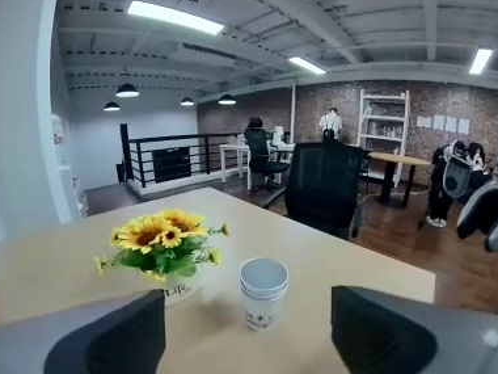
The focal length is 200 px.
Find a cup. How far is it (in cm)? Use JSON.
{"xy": [265, 293], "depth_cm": 24.8}
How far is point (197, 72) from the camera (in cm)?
453.2
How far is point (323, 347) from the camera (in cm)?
24.5
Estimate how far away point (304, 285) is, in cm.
38.1
